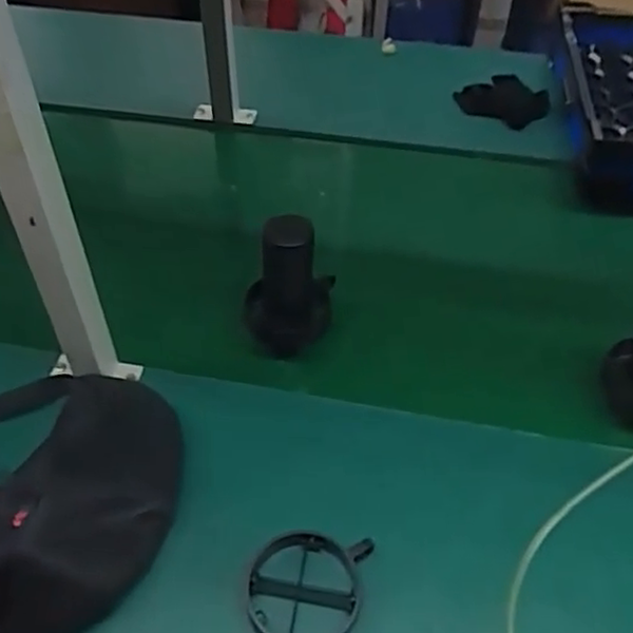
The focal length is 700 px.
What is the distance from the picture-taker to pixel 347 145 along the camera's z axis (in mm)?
1110

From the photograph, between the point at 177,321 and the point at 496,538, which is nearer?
the point at 496,538

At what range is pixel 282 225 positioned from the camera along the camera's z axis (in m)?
0.721

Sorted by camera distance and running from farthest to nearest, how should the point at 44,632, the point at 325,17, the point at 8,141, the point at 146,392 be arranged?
1. the point at 325,17
2. the point at 146,392
3. the point at 44,632
4. the point at 8,141

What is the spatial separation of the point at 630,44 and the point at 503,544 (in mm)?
1024

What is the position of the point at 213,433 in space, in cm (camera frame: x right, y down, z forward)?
(-10.9, 12.2, 73.8)

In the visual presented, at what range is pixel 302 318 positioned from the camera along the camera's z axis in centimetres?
78.2

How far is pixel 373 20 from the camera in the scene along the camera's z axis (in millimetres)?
2592

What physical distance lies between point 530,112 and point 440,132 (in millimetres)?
162

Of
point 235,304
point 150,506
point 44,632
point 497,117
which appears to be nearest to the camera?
point 44,632

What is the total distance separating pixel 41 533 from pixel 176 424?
18.7cm

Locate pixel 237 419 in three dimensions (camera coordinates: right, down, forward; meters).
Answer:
(-0.084, 0.110, 0.751)

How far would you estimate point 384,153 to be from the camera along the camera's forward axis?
1.111 meters

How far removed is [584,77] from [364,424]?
81.6 centimetres

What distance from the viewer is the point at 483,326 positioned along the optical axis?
0.858 metres

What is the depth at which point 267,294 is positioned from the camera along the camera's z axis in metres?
0.771

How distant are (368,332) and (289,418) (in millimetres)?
165

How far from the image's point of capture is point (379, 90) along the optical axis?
1342 millimetres

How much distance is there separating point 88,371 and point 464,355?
0.432 metres

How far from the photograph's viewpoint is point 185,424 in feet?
2.435

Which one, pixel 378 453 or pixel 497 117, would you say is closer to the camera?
pixel 378 453

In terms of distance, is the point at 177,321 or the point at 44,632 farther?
the point at 177,321

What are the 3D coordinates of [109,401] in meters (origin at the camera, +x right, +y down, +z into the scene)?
(-0.222, 0.091, 0.745)
